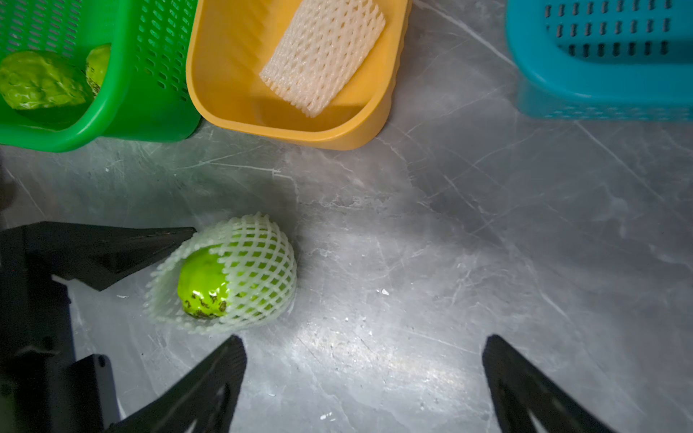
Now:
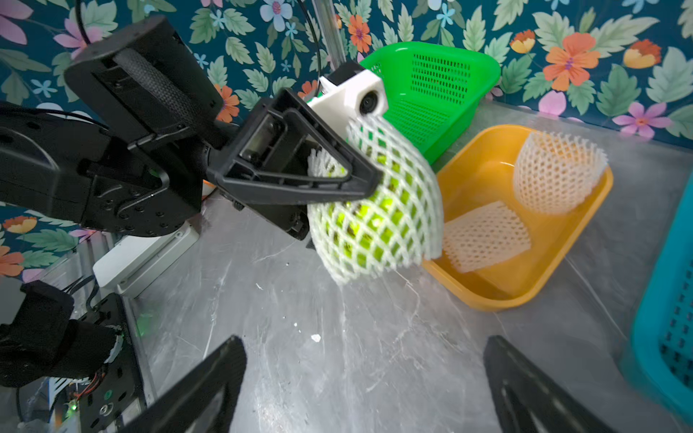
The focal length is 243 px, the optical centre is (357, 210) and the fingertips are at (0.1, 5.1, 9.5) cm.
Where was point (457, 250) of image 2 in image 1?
[296, 89]
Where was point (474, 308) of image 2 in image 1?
[354, 148]
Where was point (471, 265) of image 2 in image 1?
[323, 99]
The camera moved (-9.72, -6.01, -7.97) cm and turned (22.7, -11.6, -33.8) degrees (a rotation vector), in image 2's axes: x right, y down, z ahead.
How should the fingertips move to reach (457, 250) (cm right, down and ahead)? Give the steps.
Match in image 1: (296, 89)
Lens distortion: small
With the camera's turn undone = (296, 89) rotated by (-22.7, 11.6, 33.8) degrees = (390, 192)
Parallax in x = 390 - 457 = -67 px
Pixels from centre = 390 - 357 = 33 px
Depth = (focal length · move right - pixels from centre · move ahead) / parallax = (243 · (-9.72) - 33 · (-7.97)) / (-67) = (-2361.96 - (-263.01)) / (-67) = -2098.95 / (-67) = 31.3 cm
Right of the camera ≈ 12.8 cm
Down from the camera ≈ 4.8 cm
Offset = (right, down, depth) - fingertips = (12.8, 4.8, 31.3) - (0.1, 5.1, 9.5) = (12.7, -0.3, 21.8) cm
Between the fingers? no
